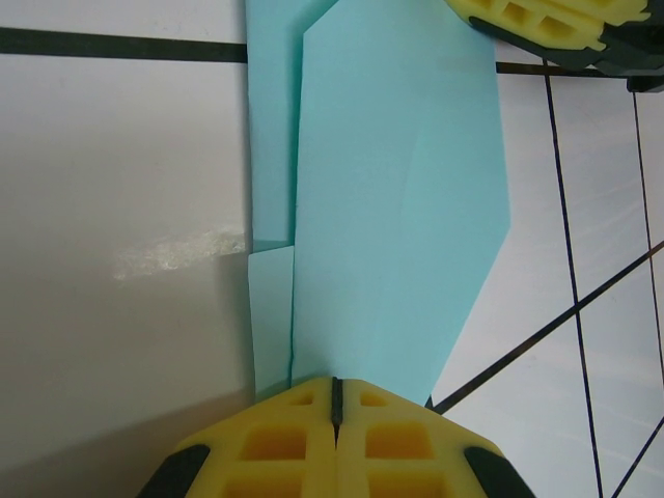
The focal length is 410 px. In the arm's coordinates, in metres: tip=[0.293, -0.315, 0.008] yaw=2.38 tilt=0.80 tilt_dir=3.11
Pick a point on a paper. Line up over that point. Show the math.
Paper: at (394, 206)
Spot straight below the gripper: (325, 396)
Error right in the picture ≈ 0.022 m
Error up in the picture ≈ 0.048 m
Picture right, in the arm's axes = (cos(yaw), sin(yaw)) = (cos(2.38), sin(2.38)) = (-0.724, 0.690)
Picture up, in the arm's axes = (-sin(yaw), cos(yaw)) = (-0.690, -0.724)
Move = error right × picture right + error up × picture up = 0.022 × (-0.724, 0.690) + 0.048 × (-0.690, -0.724) = (-0.049, -0.020) m
Target = tip + move = (0.293, -0.315) + (-0.049, -0.020) = (0.244, -0.335) m
Length of the move = √((-0.049)² + (-0.020)²) = 0.053 m
Lined up already (within 0.02 m)? 0.053 ≥ 0.02, so no
